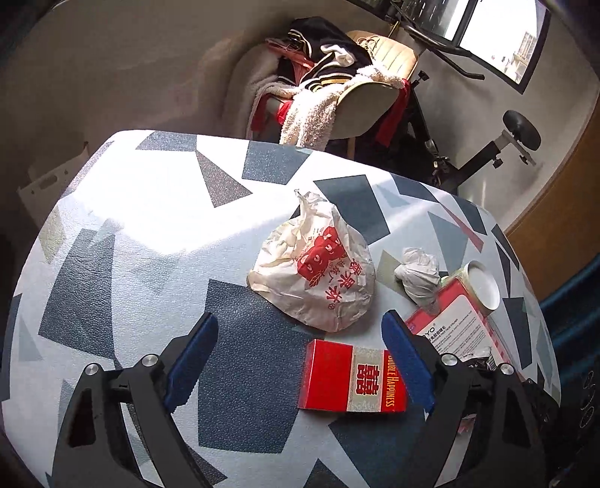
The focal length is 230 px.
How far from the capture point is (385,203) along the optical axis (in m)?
0.34

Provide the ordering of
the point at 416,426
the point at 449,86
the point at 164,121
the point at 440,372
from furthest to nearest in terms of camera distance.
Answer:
the point at 449,86, the point at 164,121, the point at 416,426, the point at 440,372

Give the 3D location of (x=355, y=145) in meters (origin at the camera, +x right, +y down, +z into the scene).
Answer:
(0.262, -0.480, 0.964)

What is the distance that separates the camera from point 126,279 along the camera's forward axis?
0.570 ft

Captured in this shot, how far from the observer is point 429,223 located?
0.34 metres

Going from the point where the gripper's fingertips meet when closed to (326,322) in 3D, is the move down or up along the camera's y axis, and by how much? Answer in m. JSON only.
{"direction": "down", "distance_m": 0.026}

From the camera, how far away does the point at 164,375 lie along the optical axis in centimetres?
6.4

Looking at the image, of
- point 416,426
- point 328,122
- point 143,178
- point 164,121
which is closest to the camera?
point 416,426

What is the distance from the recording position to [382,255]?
0.886 ft

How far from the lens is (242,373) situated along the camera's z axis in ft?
0.52

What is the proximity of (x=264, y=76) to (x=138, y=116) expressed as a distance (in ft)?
1.74

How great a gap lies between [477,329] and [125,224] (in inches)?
15.93

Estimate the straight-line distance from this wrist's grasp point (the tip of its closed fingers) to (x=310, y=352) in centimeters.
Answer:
6.2

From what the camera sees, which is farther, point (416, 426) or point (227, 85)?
point (227, 85)

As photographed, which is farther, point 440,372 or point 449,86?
point 449,86

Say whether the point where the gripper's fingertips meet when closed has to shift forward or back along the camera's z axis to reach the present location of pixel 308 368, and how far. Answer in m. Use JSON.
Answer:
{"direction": "forward", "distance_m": 0.029}

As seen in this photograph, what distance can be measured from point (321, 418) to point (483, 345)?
188mm

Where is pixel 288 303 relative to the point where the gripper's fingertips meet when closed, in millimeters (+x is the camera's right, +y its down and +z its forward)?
(-8, 10, 58)

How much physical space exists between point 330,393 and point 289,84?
0.91m

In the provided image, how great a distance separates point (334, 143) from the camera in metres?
0.95

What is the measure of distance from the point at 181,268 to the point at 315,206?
14.2 centimetres

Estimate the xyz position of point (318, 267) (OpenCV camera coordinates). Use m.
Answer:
(0.016, 0.014, 0.188)

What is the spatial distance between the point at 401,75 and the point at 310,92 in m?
0.44

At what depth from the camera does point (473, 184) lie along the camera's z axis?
99.8 cm

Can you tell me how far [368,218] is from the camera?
305 millimetres

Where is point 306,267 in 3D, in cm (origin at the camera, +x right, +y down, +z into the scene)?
(0.6, 1.4, 18.2)

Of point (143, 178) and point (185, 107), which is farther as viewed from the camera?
point (185, 107)
